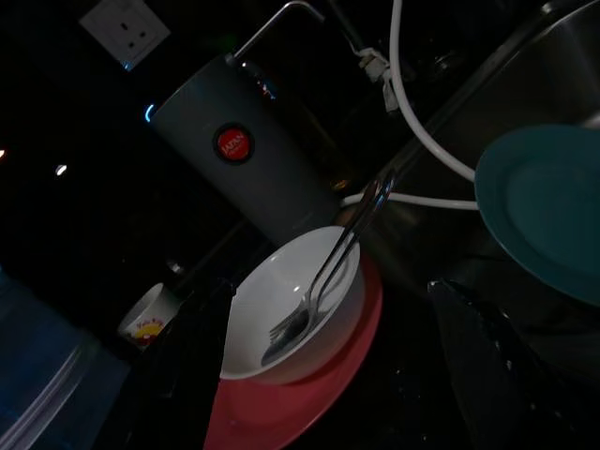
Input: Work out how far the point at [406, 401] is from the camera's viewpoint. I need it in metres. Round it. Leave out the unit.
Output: 0.22
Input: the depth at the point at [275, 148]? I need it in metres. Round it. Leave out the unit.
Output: 0.47
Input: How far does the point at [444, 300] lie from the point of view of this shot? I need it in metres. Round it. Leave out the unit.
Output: 0.10
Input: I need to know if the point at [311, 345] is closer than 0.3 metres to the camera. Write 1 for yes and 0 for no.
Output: 1
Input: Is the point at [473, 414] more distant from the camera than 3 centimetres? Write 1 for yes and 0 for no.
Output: 1
